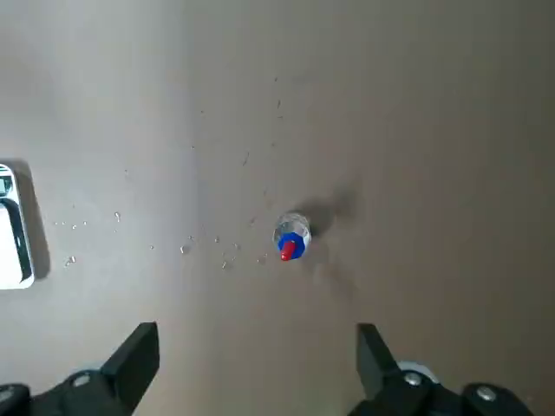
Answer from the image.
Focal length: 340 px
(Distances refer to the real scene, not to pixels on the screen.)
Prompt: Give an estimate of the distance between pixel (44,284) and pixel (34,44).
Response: 385 mm.

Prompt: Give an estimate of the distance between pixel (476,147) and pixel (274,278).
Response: 375 mm.

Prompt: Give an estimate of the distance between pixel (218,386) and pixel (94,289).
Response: 276 mm.

